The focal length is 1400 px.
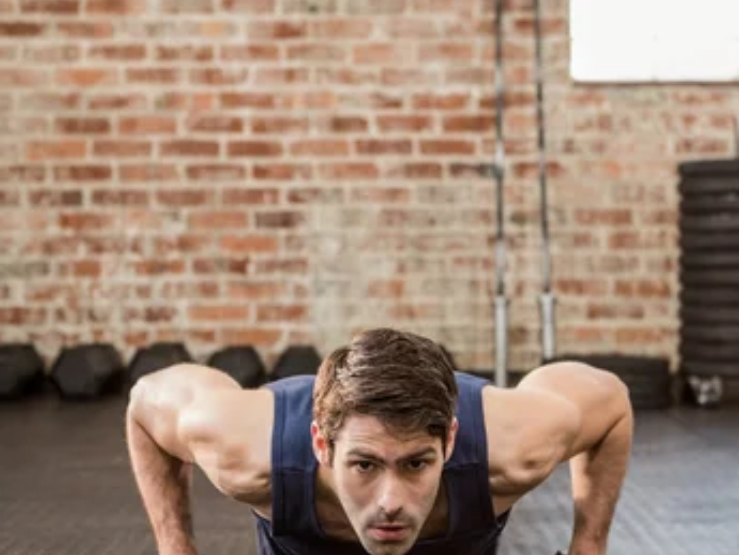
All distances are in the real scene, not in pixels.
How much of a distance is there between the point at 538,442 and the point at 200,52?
383 cm

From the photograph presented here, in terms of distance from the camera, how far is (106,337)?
5551 millimetres

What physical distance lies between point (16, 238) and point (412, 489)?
13.3ft

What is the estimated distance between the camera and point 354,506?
1.79 metres

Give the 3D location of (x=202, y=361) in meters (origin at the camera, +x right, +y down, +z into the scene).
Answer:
(-0.65, 0.33, 5.50)

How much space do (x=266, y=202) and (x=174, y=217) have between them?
37 cm

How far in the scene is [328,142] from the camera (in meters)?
5.52

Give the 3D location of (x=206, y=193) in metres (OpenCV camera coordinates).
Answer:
(-0.64, -0.33, 5.53)

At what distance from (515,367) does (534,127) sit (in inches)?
37.4

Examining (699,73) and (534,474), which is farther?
(699,73)

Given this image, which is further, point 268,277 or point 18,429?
point 268,277

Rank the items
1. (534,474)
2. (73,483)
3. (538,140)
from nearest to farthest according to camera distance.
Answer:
1. (534,474)
2. (73,483)
3. (538,140)

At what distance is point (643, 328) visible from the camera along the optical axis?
18.1 ft

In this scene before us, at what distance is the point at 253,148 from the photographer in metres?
5.52

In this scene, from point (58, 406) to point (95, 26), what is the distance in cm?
150

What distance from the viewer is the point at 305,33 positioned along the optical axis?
18.1 feet

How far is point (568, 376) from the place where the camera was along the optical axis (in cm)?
212

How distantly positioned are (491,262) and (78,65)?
180 centimetres

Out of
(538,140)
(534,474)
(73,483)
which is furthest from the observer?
(538,140)

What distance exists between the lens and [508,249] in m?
5.51

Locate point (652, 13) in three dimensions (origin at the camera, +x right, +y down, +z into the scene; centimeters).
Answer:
(111, -104, 549)

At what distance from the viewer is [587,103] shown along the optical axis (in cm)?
550
